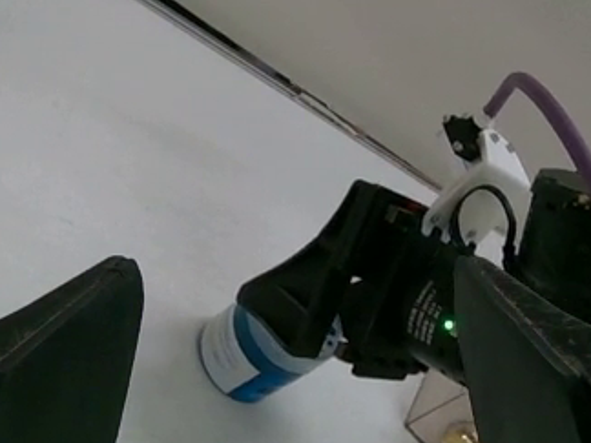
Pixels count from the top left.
The distance between the lens and point <190, 389> is 453 mm.
Between point <478, 263> and point <61, 139>, the one more in the foreground is point <478, 263>.
Ranking point <110, 139> and point <28, 223> by depth, the farther comes out as point <110, 139>.
